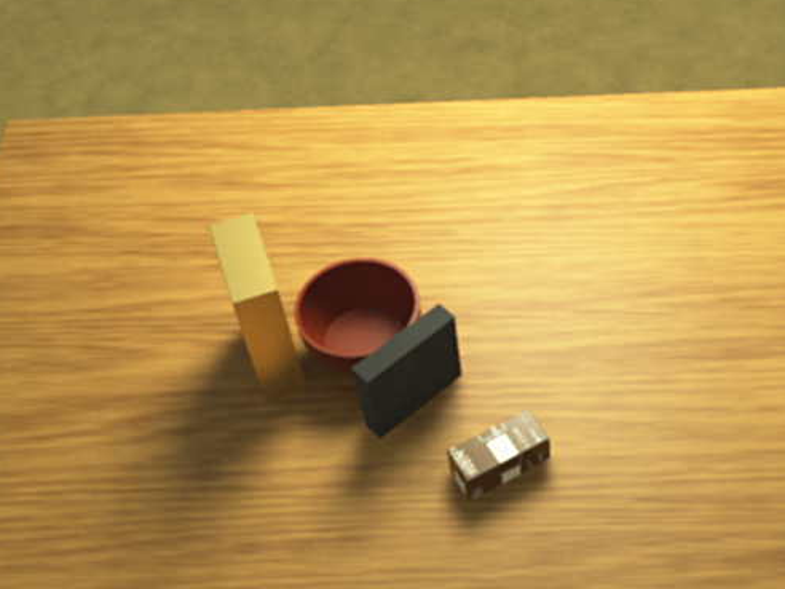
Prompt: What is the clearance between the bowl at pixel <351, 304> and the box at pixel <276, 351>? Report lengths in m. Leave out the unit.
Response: 0.008

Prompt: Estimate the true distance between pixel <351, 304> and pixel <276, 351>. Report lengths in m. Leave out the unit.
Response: 0.127

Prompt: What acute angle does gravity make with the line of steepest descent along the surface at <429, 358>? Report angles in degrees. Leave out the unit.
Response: 0

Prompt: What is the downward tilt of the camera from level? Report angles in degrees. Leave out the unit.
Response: 50

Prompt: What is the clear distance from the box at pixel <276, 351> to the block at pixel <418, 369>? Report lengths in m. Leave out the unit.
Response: 0.071

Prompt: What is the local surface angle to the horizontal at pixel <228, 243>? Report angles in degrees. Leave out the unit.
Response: 0

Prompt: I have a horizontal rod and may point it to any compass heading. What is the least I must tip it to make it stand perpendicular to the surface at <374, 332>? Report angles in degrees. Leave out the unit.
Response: 90

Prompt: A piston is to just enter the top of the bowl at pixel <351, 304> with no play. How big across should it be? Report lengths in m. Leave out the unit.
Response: 0.111

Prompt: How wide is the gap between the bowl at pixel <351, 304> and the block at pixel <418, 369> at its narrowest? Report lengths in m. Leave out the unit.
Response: 0.013

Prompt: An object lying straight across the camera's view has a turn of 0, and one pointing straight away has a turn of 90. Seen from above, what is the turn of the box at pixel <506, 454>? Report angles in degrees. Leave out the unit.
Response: 27

